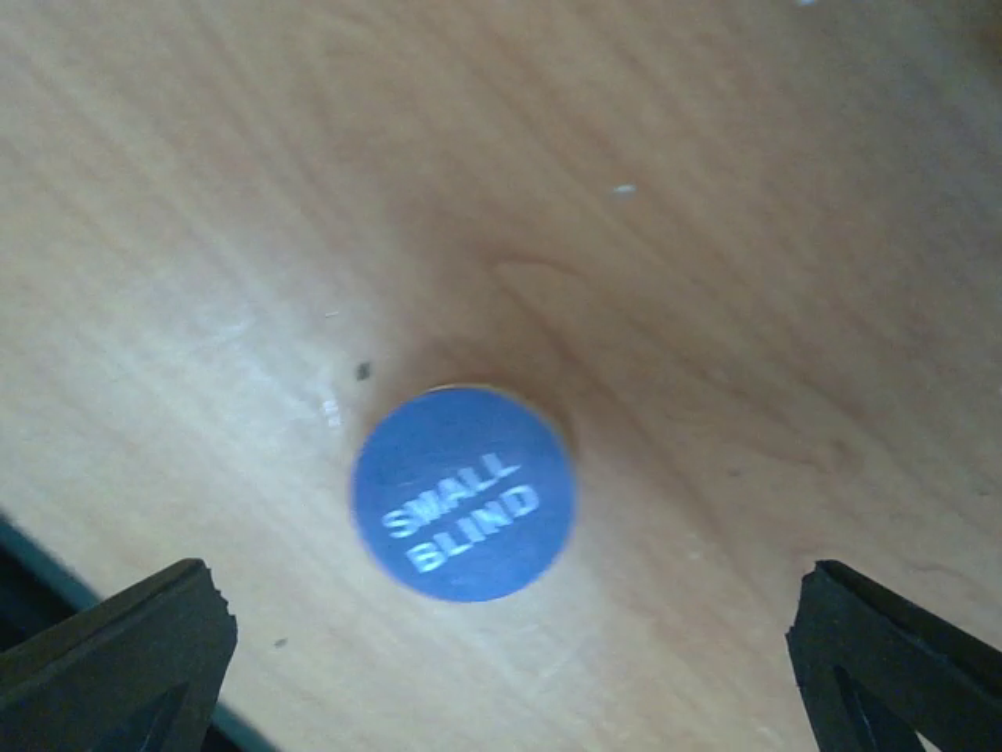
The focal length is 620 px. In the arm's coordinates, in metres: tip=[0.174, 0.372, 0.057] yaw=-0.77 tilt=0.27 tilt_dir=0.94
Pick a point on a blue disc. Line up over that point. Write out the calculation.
Blue disc: at (464, 477)
Where the gripper would land: (515, 510)
Gap right in the picture ≈ -0.010 m
Gap up in the picture ≈ 0.008 m
Picture right, in the arm's axes = (cos(yaw), sin(yaw)) = (cos(-0.77), sin(-0.77)) = (0.718, -0.696)
Picture up, in the arm's axes = (-sin(yaw), cos(yaw)) = (0.696, 0.718)
Move = gap right · picture right + gap up · picture up = -0.010 · (0.718, -0.696) + 0.008 · (0.696, 0.718) = (-0.002, 0.013) m
Target = tip + move = (0.174, 0.372) + (-0.002, 0.013) = (0.172, 0.385) m
Distance to move = √((-0.002)² + 0.013²) = 0.013 m
Lined up before moving (within 0.02 m)? 0.013 < 0.02, so yes
